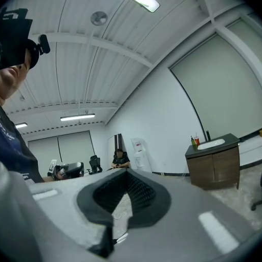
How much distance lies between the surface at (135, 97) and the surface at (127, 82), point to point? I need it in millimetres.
I'd say 528 mm.

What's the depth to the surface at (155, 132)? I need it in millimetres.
2005 mm or so.

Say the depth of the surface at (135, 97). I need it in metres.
2.353 m, roughly.

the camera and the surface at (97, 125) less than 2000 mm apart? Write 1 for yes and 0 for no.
0

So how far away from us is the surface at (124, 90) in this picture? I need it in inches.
Close to 93.4 in.

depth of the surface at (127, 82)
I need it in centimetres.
Depth: 204.5 cm.

